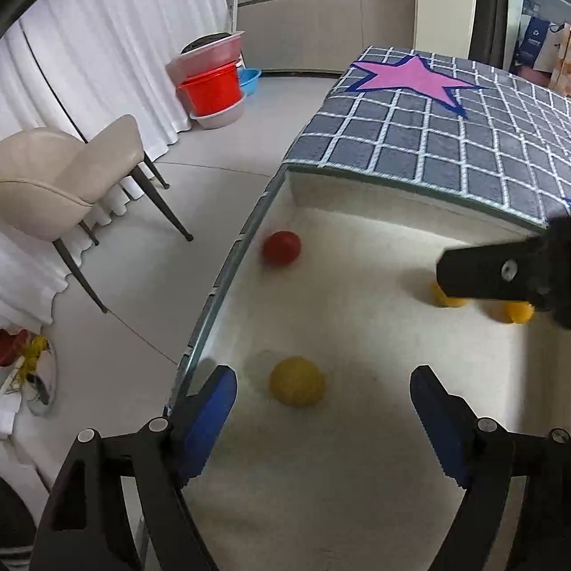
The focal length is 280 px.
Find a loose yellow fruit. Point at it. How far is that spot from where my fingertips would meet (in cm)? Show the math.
Where the fingertips would meet: at (322, 367), depth ≈ 13.1 cm
Loose yellow fruit: at (296, 381), depth ≈ 11.7 cm
Ahead = object depth − fingertip depth = 11.7 − 13.1 = -1.4 cm
Right of the fingertips ≈ -1.1 cm
Down from the fingertips ≈ 0.3 cm
Distance = √(ahead² + right² + down²) = √((-1.4)² + (-1.1)² + 0.3²) = 1.8 cm
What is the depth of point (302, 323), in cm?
15.0
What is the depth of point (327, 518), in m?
0.104
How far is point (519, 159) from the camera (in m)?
0.203
